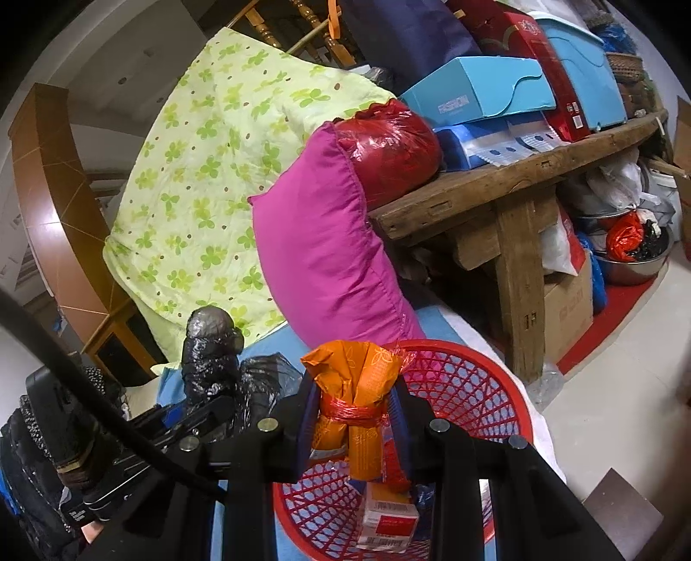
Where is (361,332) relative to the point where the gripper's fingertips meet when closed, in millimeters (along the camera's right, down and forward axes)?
(13, -1, 202)

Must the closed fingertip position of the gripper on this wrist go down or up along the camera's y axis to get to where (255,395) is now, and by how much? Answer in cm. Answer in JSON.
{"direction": "down", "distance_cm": 3.1}

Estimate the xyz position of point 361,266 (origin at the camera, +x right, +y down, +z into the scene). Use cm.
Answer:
(1.2, -4.1, 28.8)

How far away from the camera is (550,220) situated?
39.3 centimetres

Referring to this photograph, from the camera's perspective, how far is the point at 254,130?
2.004 feet

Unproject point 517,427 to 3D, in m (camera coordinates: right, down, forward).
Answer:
(0.129, 0.096, 0.159)

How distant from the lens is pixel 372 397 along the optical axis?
0.105m

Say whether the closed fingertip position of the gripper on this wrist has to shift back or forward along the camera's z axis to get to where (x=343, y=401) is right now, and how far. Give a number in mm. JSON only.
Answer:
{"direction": "back", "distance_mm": 24}

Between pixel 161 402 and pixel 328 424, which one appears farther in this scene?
pixel 161 402

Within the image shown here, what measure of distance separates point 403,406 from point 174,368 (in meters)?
1.041

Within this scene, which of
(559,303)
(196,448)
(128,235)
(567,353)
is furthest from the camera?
(128,235)

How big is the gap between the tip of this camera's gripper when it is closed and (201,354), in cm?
11.7

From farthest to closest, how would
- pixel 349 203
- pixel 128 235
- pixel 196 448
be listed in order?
pixel 128 235
pixel 349 203
pixel 196 448

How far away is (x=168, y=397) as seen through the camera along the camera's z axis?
0.724 m

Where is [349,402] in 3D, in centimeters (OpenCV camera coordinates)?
(0.0, 4.1, 10.5)

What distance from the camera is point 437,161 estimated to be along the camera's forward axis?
1.191 ft

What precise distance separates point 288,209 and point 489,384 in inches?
11.73

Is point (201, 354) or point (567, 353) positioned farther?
point (567, 353)

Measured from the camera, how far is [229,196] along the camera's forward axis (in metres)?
0.961

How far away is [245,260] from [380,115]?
854mm

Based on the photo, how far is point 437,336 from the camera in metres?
0.496

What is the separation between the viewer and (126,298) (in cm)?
100.9

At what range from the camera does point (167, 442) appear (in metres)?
0.122

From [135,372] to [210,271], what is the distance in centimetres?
70.6

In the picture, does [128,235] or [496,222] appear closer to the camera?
[496,222]

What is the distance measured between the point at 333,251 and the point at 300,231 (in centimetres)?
5.3

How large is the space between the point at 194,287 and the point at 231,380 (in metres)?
1.054
